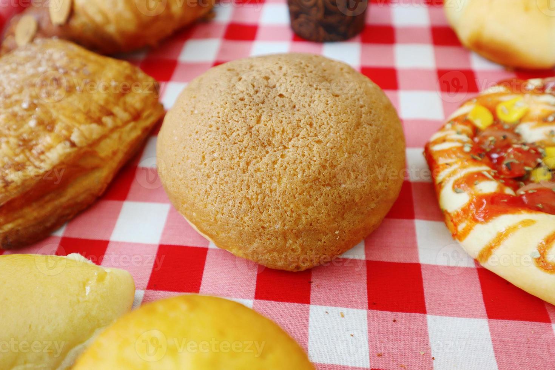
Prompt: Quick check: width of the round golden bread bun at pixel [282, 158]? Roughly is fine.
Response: 10 cm

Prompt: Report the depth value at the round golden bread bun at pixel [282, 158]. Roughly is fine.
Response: 23 cm

